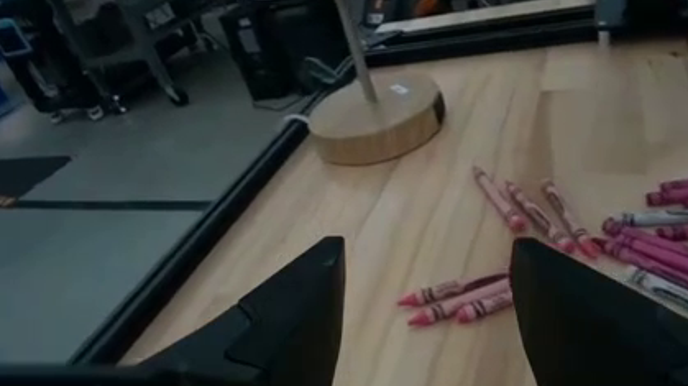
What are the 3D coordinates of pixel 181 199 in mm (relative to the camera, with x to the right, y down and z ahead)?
(-735, 27, 2489)

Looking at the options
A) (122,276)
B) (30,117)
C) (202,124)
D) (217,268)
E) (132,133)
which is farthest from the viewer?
(30,117)

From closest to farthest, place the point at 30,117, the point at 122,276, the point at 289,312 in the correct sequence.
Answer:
the point at 289,312 < the point at 122,276 < the point at 30,117

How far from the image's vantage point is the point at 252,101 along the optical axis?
3355 mm

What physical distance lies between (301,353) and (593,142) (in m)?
0.415

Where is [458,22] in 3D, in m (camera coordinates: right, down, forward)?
(0.163, -0.241, 0.731)

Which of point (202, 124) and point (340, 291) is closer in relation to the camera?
point (340, 291)

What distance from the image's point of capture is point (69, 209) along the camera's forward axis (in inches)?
109.86

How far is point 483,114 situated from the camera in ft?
1.707

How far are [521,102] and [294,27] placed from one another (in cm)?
259.1

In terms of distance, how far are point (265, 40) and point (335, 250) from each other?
10.253 ft

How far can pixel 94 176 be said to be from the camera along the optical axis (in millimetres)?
3062

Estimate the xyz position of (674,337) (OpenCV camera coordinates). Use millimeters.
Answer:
(41, 18, 63)

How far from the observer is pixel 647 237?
1.025 feet

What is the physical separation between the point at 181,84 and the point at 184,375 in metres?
4.301

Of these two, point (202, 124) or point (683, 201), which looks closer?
point (683, 201)

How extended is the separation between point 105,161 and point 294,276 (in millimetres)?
3422

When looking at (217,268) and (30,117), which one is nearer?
(217,268)

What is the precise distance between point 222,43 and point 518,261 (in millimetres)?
4424

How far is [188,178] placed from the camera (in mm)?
2662

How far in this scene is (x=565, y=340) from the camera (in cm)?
8.0

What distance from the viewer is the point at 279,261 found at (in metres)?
0.421

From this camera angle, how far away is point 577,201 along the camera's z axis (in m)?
0.371
